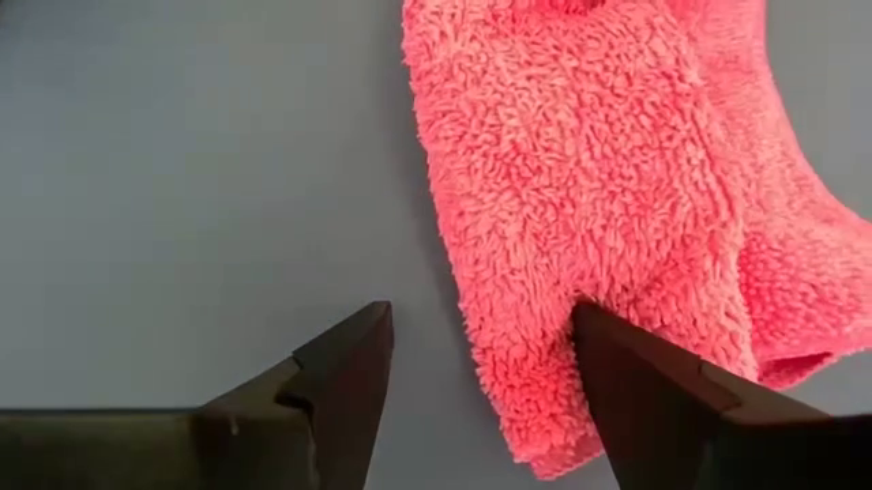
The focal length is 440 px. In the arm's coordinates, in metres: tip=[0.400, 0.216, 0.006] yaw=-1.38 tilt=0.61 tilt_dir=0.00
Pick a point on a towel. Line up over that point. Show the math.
Towel: pixel (631, 196)
Where the gripper would land: (479, 321)
Error right in the image: about 0.035 m
Error up in the image: about 0.030 m
Image right, in the arm's axes = (cos(yaw), sin(yaw)) = (cos(-1.38), sin(-1.38)) = (0.190, -0.982)
Image up, in the arm's axes = (-sin(yaw), cos(yaw)) = (0.982, 0.190)
Move = error right * image right + error up * image up = 0.035 * (0.190, -0.982) + 0.030 * (0.982, 0.190) = (0.036, -0.029) m
Goal = tip + move = (0.400, 0.216) + (0.036, -0.029) = (0.436, 0.187) m
Distance to move = sqrt(0.036^2 + (-0.029)^2) = 0.046 m
Lined up before moving (within 0.02 m)? 0.046 >= 0.02, so no
